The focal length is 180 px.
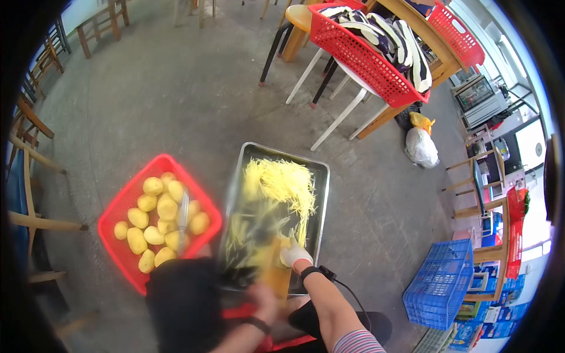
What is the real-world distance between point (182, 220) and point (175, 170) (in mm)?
162

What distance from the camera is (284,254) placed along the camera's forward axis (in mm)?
537

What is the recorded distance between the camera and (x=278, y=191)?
67.8 centimetres

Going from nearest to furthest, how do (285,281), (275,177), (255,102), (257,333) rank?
1. (257,333)
2. (285,281)
3. (275,177)
4. (255,102)

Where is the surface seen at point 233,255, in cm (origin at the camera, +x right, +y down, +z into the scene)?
(-17.5, 26.5, 58.2)

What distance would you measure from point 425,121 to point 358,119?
1.880 ft

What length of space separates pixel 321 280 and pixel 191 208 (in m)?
0.436

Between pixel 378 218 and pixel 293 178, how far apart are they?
506mm

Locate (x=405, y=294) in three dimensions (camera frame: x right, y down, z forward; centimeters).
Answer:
(78.3, 72.7, 77.8)

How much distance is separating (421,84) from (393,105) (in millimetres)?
118

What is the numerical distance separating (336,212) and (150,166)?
74.3cm

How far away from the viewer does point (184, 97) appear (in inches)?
25.39

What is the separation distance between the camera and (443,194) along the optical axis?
111.5 cm

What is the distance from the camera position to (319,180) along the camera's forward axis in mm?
757

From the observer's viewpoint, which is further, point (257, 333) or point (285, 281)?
point (285, 281)

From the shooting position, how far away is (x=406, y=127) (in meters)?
1.053

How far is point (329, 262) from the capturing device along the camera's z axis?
0.710 metres

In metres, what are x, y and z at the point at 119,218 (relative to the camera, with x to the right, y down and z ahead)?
(-0.528, 0.123, 0.397)

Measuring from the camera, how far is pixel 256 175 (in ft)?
2.205

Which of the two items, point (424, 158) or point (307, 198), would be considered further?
point (424, 158)

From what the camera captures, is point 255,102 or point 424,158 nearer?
point 255,102

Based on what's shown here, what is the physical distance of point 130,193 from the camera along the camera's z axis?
0.414m

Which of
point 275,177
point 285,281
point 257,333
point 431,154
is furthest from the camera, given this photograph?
point 431,154
